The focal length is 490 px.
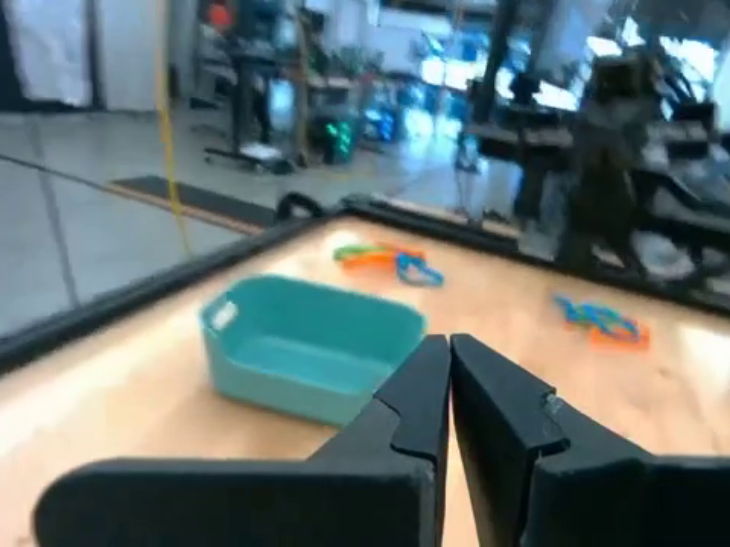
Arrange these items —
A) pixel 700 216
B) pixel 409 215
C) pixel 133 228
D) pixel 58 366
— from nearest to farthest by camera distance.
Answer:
pixel 58 366
pixel 409 215
pixel 700 216
pixel 133 228

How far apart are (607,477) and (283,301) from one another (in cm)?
38.6

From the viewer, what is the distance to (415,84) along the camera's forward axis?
4120 mm

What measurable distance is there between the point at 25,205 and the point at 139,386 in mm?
3123

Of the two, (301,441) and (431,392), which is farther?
(301,441)

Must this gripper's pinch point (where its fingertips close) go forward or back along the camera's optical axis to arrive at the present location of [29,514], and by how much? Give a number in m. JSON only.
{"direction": "forward", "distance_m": 0.144}

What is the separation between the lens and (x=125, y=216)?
2964 mm

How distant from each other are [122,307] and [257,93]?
4093 millimetres

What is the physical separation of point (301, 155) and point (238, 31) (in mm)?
1088

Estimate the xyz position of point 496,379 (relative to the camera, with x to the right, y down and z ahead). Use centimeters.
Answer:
(2.1, 1.7, 7.8)

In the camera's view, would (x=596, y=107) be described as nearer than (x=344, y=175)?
Yes

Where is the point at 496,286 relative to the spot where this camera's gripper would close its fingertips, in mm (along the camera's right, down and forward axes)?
(147, -4, 499)

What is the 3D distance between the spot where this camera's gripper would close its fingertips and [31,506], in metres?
0.26

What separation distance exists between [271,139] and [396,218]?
3795 mm

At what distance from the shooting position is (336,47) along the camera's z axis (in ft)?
13.45

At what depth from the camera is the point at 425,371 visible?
8.3cm

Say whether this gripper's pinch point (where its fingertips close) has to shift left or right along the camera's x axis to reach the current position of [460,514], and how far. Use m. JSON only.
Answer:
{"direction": "right", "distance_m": 0.037}

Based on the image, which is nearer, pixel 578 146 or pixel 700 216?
pixel 578 146

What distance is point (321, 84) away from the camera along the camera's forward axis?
13.371ft

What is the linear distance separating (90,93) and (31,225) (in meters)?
2.22

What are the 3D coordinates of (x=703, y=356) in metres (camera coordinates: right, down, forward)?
(0.370, 0.091, 0.508)

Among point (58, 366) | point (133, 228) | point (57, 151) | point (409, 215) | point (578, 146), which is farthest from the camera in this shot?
point (57, 151)

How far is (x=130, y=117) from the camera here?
5.17 meters

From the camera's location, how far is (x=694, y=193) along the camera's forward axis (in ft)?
3.06

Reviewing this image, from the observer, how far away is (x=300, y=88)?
13.501ft

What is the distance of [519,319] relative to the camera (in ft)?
1.74

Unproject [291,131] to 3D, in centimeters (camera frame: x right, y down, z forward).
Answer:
(-61.8, -120.8, 425.0)
